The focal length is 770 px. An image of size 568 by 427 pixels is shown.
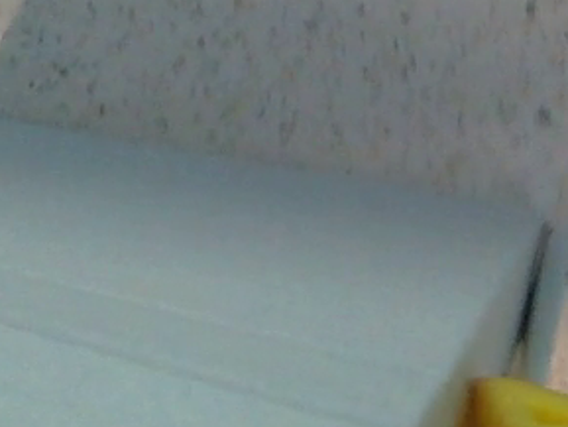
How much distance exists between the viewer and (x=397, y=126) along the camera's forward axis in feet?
0.685

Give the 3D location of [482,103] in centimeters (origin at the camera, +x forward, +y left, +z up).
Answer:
(20.2, -5.3, 3.0)

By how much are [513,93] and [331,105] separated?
5.1cm

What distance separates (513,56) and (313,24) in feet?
0.193

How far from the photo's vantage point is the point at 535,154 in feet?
0.642

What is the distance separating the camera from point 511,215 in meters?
0.189

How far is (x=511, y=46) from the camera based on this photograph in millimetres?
203

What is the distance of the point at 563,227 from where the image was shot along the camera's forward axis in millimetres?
190

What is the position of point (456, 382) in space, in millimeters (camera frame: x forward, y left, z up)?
(90, -20, -19)

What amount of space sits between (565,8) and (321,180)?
8.1cm

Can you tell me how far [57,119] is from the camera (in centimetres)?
24.4

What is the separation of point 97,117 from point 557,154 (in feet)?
0.448

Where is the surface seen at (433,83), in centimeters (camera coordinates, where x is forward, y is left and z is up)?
(20.8, -4.1, 3.6)

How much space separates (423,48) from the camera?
21.1cm

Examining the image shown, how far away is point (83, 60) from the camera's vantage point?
24.6 cm

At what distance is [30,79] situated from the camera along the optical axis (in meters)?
0.251
